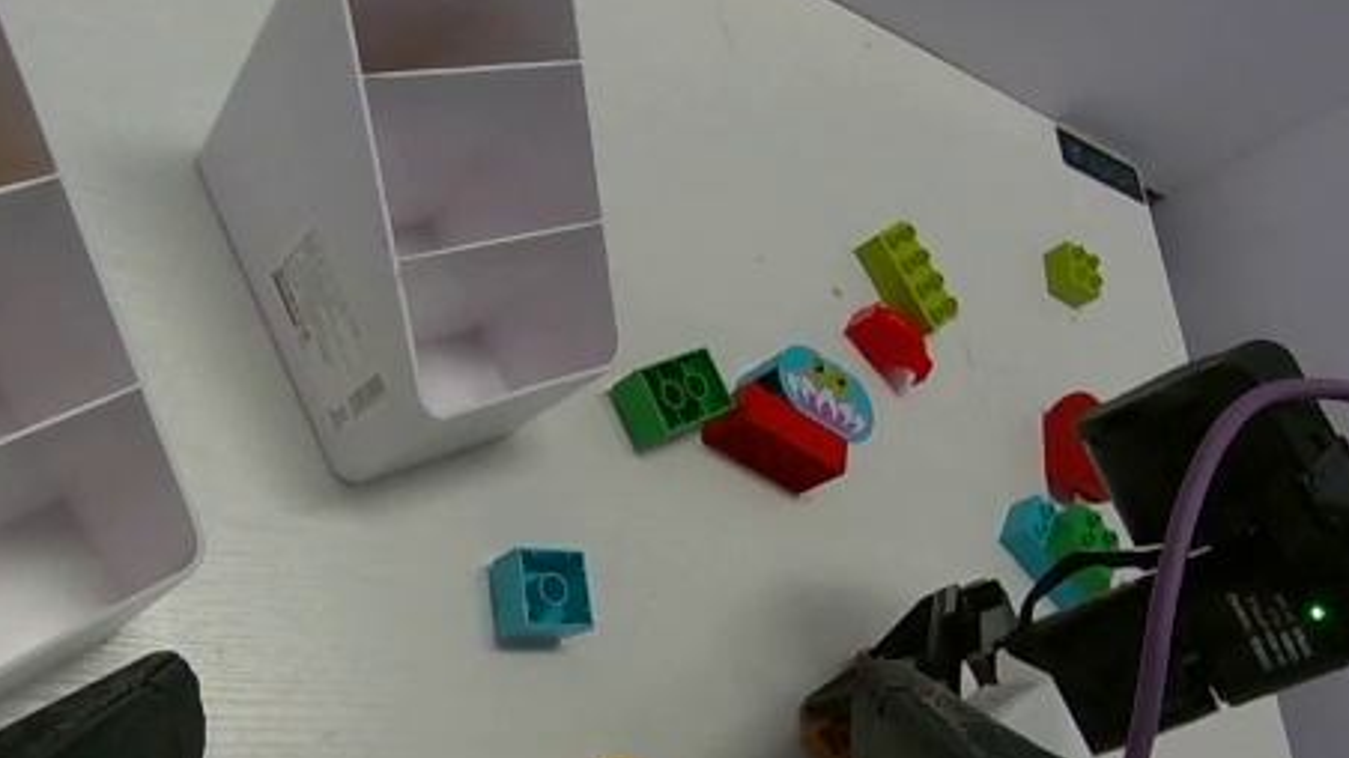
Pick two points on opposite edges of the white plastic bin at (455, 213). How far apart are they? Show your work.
Physical size ≈ 14.0 cm
Edge pixels: (215, 206), (591, 153)
Size in the image = √((591 − 215)² + (206 − 153)²) = 380 px
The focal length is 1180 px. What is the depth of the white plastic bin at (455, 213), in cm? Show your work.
Distance = focal length × physical size ÷ size in the image = 1180 × 14.0 ÷ 380 = 43.5 cm
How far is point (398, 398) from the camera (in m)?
0.39
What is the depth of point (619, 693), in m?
0.48
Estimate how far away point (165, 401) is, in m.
0.41
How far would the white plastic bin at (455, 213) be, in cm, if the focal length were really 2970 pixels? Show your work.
Distance = focal length × physical size ÷ size in the image = 2970 × 14.0 ÷ 380 = 109.4 cm
